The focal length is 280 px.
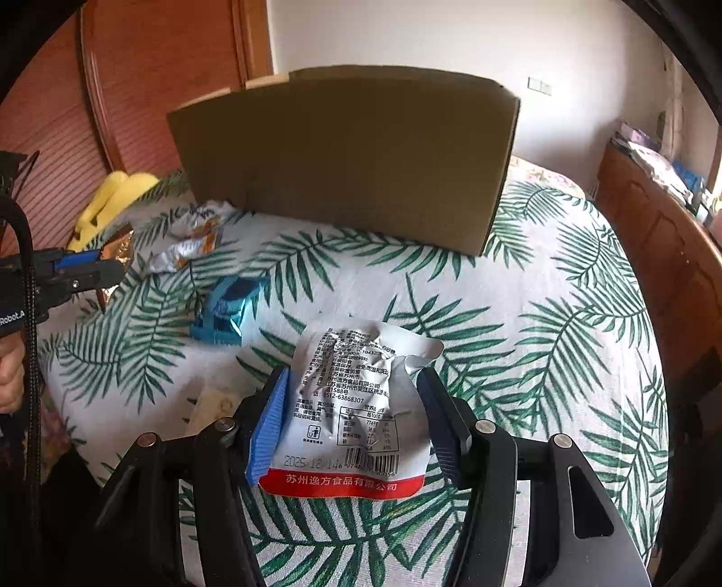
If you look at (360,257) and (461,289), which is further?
(360,257)

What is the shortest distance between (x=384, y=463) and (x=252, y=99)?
0.228 m

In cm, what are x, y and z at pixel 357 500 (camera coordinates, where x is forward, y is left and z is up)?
(9.9, -0.1, -8.8)

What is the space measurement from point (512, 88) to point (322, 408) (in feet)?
6.667

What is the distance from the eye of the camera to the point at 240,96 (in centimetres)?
15.1

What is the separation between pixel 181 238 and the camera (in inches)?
9.12

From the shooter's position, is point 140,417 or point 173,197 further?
point 173,197

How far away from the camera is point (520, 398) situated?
12.3 cm

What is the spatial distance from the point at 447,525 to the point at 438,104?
0.210 meters

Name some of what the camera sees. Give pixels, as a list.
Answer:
- red bottom band (344, 485)

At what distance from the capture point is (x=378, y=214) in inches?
7.85

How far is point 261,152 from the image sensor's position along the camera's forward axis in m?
0.188

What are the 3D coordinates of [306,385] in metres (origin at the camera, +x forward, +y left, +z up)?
(0.105, 0.019, -0.034)

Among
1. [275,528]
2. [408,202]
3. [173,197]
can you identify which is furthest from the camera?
[173,197]

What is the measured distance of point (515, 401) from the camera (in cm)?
12.2

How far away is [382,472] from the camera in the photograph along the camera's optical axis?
0.089 meters

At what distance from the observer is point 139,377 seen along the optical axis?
137 mm

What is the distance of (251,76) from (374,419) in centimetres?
139.1
